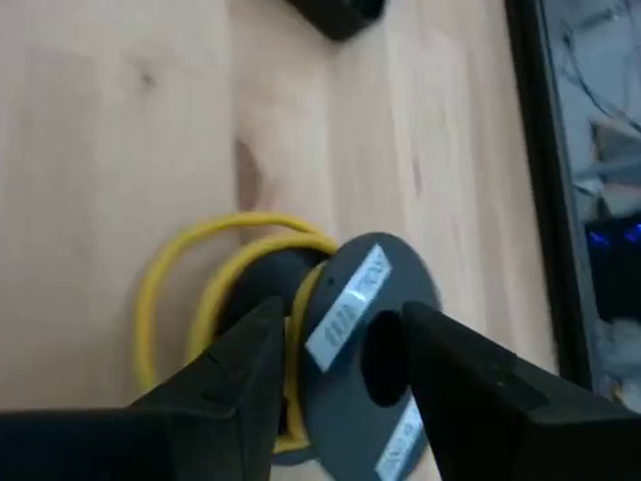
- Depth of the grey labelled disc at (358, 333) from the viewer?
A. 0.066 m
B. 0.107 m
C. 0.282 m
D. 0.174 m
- B. 0.107 m
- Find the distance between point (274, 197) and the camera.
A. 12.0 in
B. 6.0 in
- B. 6.0 in
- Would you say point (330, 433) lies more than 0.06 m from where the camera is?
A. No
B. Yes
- B. Yes
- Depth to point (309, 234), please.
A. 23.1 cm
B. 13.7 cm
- B. 13.7 cm
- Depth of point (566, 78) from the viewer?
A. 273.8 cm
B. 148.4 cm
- A. 273.8 cm
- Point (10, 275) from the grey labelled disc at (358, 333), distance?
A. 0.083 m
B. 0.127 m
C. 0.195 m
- A. 0.083 m
